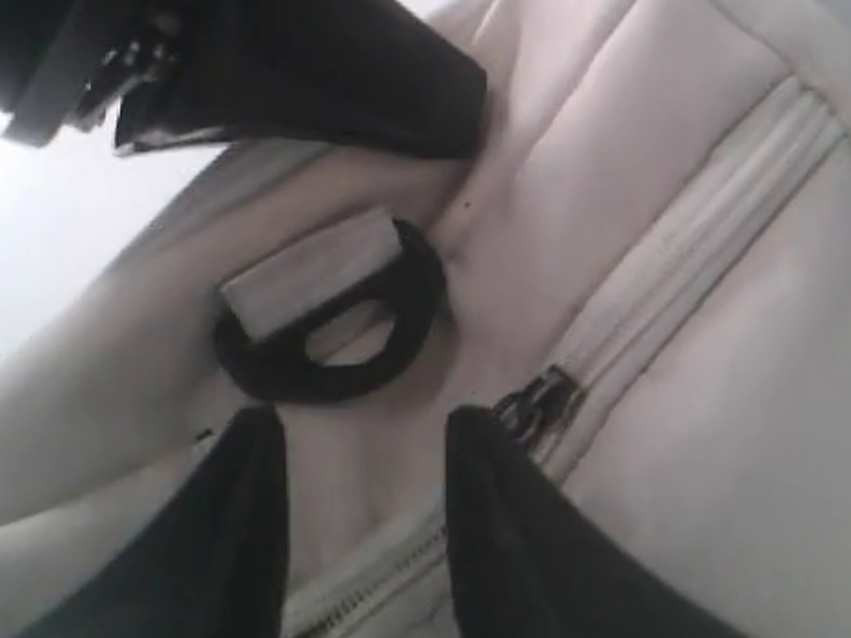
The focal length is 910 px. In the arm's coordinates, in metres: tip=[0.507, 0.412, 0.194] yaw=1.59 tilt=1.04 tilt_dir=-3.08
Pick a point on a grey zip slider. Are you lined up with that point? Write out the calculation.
Grey zip slider: at (541, 407)
Where the gripper would land if lowered vertically: (363, 603)
Offset right in the picture ~ 0.033 m
Offset up in the picture ~ 0.031 m
Picture right, in the arm's axes = (cos(yaw), sin(yaw)) = (cos(1.59), sin(1.59)) = (-0.019, 1.000)
Picture up, in the arm's axes = (-sin(yaw), cos(yaw)) = (-1.000, -0.019)
Move = offset right * picture right + offset up * picture up = 0.033 * (-0.019, 1.000) + 0.031 * (-1.000, -0.019) = (-0.032, 0.032) m
Goal = tip + move = (0.507, 0.412) + (-0.032, 0.032) = (0.475, 0.444) m
Distance to move = sqrt((-0.032)**2 + 0.032**2) = 0.045 m
Lined up (within 0.02 m)? 0.045 >= 0.02, so no
